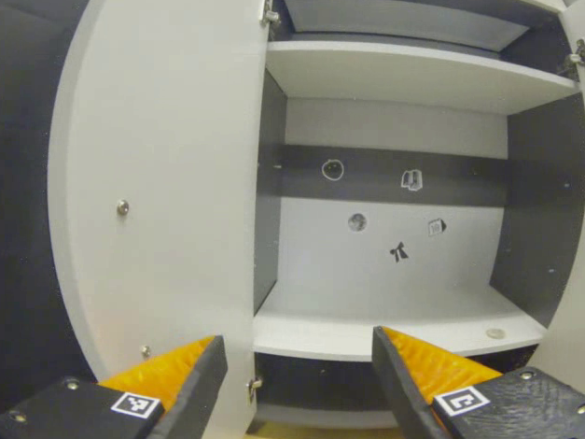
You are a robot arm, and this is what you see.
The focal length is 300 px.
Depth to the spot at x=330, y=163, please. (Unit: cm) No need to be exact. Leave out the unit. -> 58
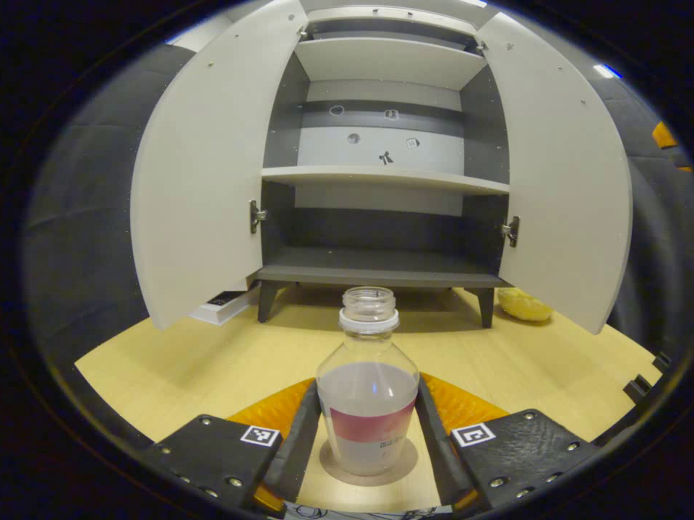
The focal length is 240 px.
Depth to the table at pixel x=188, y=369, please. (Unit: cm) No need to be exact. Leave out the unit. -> 27
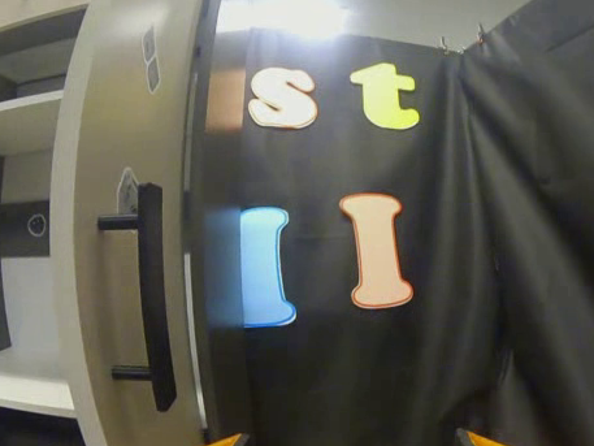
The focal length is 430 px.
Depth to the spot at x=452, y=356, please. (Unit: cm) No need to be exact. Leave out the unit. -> 97
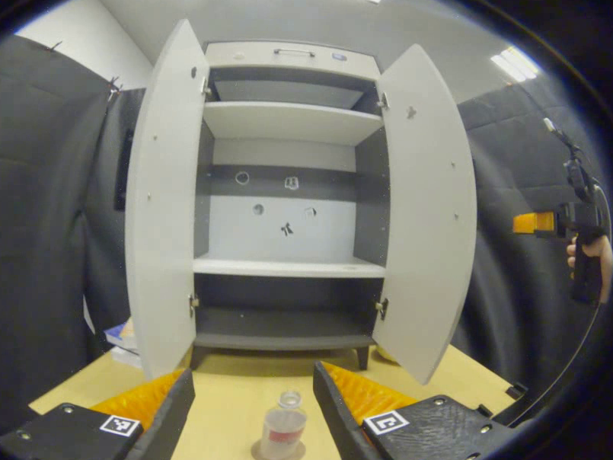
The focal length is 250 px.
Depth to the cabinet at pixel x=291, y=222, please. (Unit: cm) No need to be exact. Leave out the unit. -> 81
